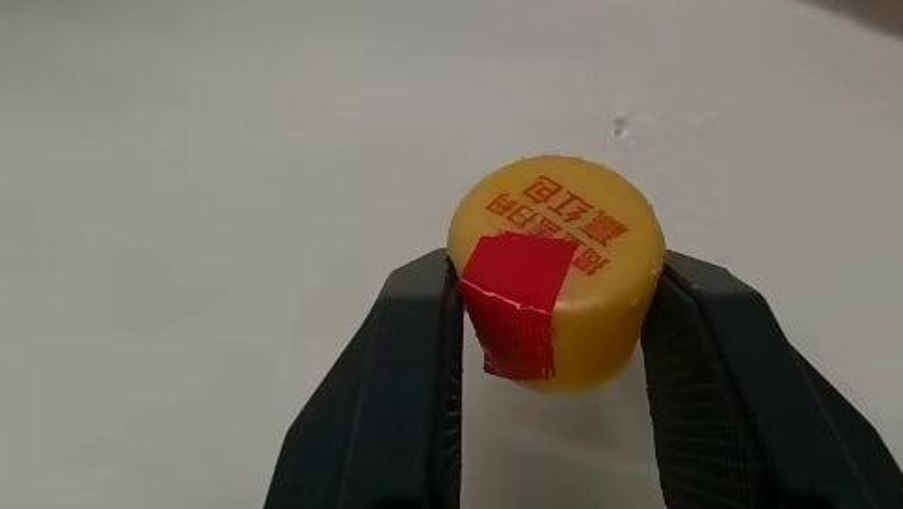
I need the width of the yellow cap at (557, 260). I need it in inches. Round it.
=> ~1 inch.
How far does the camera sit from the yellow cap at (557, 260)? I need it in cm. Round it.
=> ~8 centimeters.
